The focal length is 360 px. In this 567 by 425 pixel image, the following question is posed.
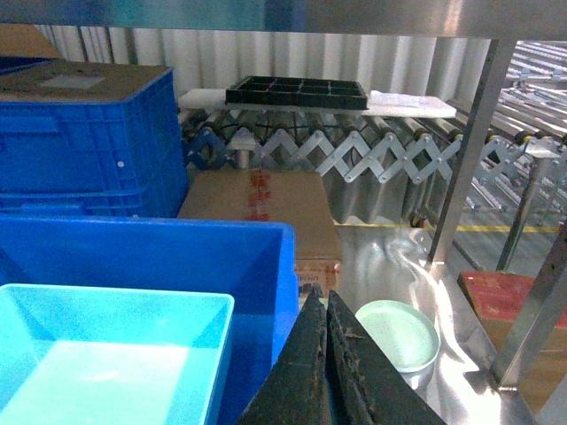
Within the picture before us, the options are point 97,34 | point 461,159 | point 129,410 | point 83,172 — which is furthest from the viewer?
point 97,34

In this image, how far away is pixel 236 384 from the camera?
1.544 feet

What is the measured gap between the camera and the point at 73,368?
19.26 inches

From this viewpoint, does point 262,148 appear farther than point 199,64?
No

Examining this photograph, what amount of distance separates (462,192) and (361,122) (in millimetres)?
405

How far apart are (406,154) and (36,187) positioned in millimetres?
938

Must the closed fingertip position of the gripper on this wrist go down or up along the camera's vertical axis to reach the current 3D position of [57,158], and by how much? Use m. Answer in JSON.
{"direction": "up", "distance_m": 0.124}

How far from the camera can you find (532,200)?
1232mm

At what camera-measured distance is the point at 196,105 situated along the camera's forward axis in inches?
47.30

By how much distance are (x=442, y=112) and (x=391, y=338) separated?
0.802 metres

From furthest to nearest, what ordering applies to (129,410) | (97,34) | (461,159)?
(97,34), (461,159), (129,410)

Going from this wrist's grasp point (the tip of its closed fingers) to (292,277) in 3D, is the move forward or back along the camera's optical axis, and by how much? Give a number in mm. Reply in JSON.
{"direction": "forward", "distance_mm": 309}

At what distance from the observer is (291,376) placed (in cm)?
6.8

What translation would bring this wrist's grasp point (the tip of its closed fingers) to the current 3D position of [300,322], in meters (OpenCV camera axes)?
(-0.006, 0.002, -0.017)

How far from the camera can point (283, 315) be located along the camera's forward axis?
0.359m

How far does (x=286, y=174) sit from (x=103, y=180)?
0.546 metres

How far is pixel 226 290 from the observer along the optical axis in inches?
21.61

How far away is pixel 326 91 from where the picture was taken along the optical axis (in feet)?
4.136

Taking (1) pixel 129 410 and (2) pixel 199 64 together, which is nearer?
(1) pixel 129 410

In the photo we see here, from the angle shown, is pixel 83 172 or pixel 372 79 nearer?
pixel 83 172

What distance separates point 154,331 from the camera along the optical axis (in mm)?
505

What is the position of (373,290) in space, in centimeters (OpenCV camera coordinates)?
(21.0, 18.1, 89.3)

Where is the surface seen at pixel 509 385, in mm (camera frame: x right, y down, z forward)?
(417, 316, 669)

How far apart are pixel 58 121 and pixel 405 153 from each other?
0.894 metres

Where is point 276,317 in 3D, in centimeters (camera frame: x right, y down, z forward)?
(-1.3, 9.8, 35.5)

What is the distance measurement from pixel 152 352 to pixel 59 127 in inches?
15.18

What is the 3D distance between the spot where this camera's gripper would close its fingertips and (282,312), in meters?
0.270
